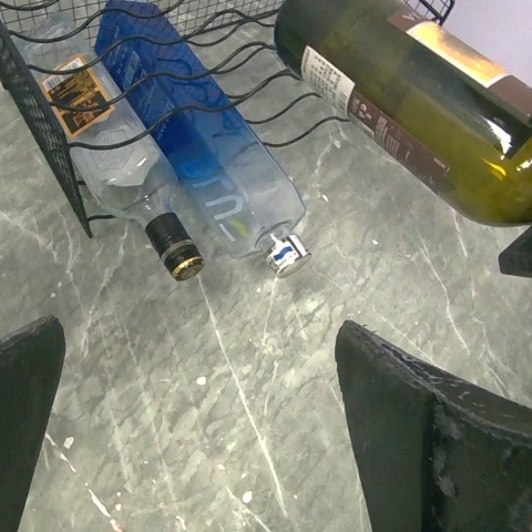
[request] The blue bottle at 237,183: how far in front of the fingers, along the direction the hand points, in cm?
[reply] 22.3 cm
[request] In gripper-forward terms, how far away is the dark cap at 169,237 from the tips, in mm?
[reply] 174 mm
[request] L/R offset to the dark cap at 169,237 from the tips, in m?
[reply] 0.034 m to the left
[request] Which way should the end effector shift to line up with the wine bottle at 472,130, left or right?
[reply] Right
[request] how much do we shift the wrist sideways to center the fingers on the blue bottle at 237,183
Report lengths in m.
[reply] 0.020 m to the right
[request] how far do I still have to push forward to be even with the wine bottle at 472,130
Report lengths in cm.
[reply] 14.0 cm
